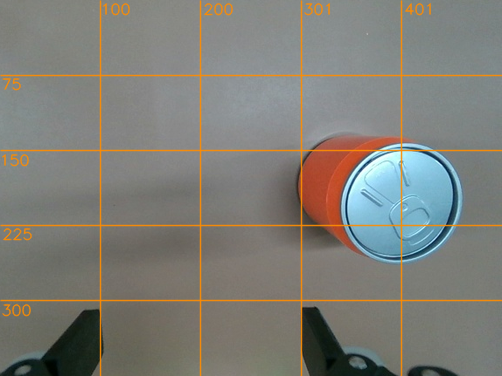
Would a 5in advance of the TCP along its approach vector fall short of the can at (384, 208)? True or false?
true
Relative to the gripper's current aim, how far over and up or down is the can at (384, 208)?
Go 9.0in right and 0.0in up.
